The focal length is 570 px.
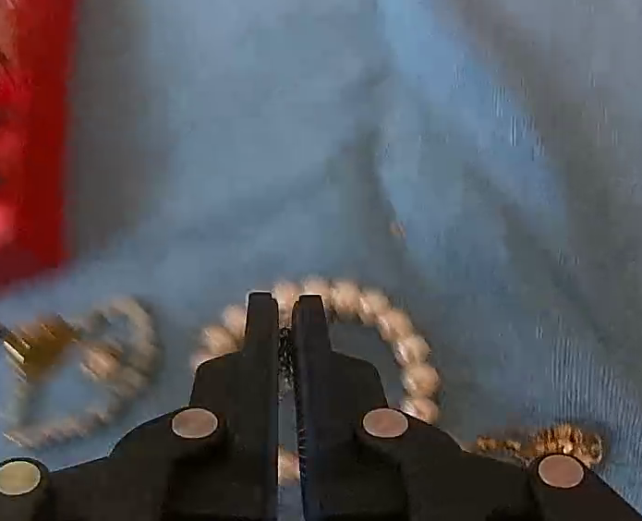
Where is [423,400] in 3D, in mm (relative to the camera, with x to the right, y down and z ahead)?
(29, 39, 154)

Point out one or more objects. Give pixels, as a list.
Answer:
- pearl bracelet [404, 346]

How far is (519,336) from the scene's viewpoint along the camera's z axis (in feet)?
0.506

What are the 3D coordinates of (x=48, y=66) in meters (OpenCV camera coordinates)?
(-0.132, -0.091, 0.241)

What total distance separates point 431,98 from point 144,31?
0.154 meters

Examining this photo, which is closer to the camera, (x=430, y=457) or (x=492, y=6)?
(x=430, y=457)

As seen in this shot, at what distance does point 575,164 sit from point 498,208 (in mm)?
30

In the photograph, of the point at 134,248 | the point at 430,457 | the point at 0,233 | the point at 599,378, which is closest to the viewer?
the point at 430,457

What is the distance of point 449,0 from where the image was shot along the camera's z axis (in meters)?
0.207

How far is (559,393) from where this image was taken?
14.4 cm

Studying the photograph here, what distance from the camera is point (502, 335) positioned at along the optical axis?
0.156m

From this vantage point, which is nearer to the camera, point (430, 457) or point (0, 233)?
point (430, 457)

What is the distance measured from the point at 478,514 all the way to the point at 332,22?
203mm

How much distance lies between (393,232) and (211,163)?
0.255ft

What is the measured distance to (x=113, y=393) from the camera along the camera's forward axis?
0.602 feet

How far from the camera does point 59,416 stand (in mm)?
187

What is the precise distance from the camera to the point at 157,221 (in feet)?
0.683

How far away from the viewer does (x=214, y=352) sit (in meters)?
0.177
